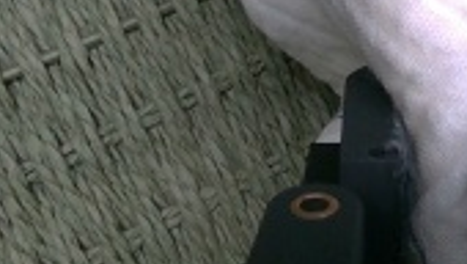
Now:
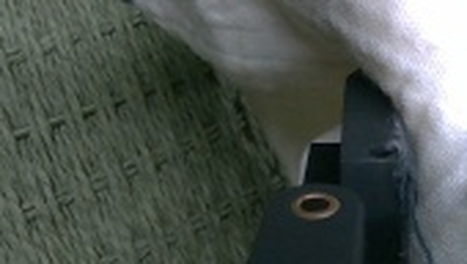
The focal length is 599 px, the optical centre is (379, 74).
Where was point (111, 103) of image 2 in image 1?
[156, 13]
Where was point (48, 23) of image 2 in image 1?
out of view
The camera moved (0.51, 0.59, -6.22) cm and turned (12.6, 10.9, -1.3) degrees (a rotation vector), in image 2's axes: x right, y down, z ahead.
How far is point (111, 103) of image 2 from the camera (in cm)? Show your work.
In image 1: (156, 13)
Lens distortion: small
Without the rotation = (156, 13) rotated by (-12.6, -10.9, 1.3) degrees = (14, 139)
Disparity in x = 14 - 111 = -97 px
Pixels from centre = 14 - 379 = -365 px
Depth = (focal length * move right - pixels from centre * move ahead) / disparity = (599 * 0.51 - (-365) * (-6.22)) / (-97) = (305.49 - 2270.3) / (-97) = -1964.81 / (-97) = 20.3 cm
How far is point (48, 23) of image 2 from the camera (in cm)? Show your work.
In image 1: out of view, so can't triangulate
Depth: about 20.7 cm
